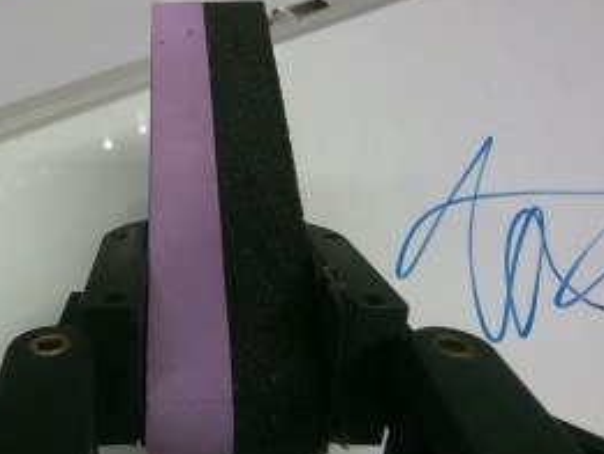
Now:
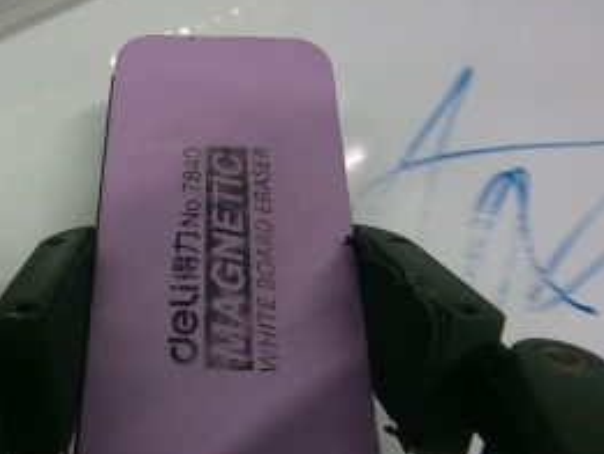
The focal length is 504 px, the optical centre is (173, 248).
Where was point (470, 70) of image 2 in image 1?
[491, 138]
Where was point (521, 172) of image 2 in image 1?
[538, 210]
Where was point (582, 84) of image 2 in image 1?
[573, 151]
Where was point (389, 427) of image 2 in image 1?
hidden
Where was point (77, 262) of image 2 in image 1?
on the gripper
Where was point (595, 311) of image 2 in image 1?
out of view
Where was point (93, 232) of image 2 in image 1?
on the gripper
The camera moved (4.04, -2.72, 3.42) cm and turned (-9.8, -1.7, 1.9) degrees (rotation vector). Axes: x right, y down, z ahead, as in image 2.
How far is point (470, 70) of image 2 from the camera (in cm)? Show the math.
Same point in image 1: (491, 138)
Lens distortion: small
Corrected for the turn = (491, 138) rotated by (9.8, 1.7, -1.9) degrees = (526, 28)
Shift in x = 526 - 470 = 56 px
Pixels from centre = 526 - 173 = 353 px
Depth = (focal length * move right - pixels from centre * move ahead) / shift = (504 * 4.04 - 353 * 3.42) / 56 = (2036.16 - 1207.26) / 56 = 828.9 / 56 = 14.8 cm
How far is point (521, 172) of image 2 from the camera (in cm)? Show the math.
Same point in image 1: (538, 210)
Lens distortion: small
Corrected for the turn = (538, 210) rotated by (9.8, 1.7, -1.9) degrees = (570, 106)
Shift in y = 106 - 172 = -66 px
Pixels from centre = 106 - 248 = -142 px
Depth = (focal length * move down - pixels from centre * move ahead) / shift = (504 * (-2.72) - (-142) * 3.42) / (-66) = (-1370.88 - (-485.64)) / (-66) = -885.24 / (-66) = 13.4 cm
